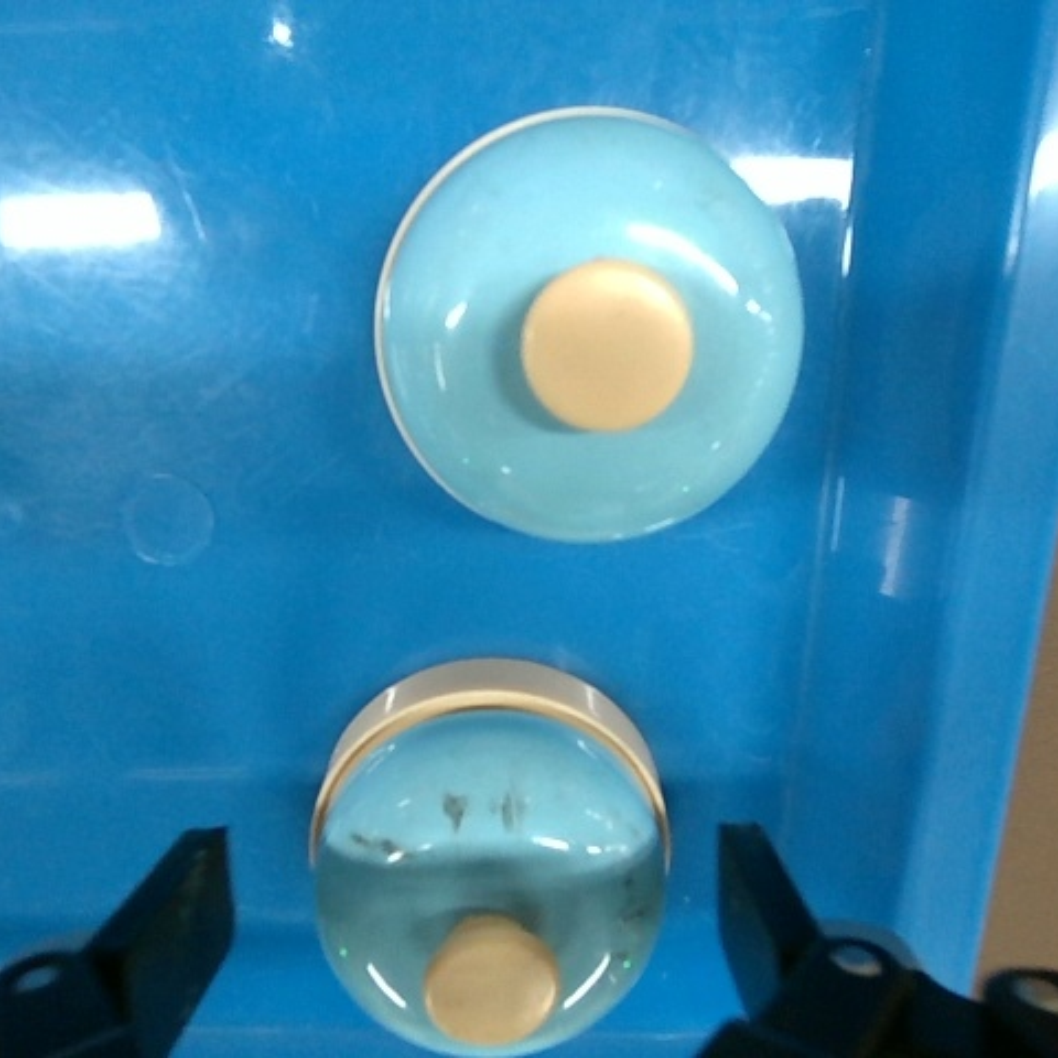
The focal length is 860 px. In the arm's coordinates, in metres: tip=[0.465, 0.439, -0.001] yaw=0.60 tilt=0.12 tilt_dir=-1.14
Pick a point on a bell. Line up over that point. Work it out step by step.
Bell: pixel (492, 871)
Where the gripper would land: (473, 843)
Gap right in the image ≈ 0.006 m
Gap up in the image ≈ 0.020 m (measured in the arm's xy plane; from this camera angle, the point appears below the landing spot)
Image right, in the arm's axes = (cos(yaw), sin(yaw)) = (cos(0.60), sin(0.60)) = (0.825, 0.565)
Image up, in the arm's axes = (-sin(yaw), cos(yaw)) = (-0.565, 0.825)
Move = gap right × image right + gap up × image up = 0.006 × (0.825, 0.565) + 0.020 × (-0.565, 0.825) = (-0.006, 0.020) m
Target = tip + move = (0.465, 0.439) + (-0.006, 0.020) = (0.459, 0.459) m
Distance to move = √((-0.006)² + 0.020²) = 0.021 m
Lined up before moving (within 0.02 m)? 0.021 ≥ 0.02, so no
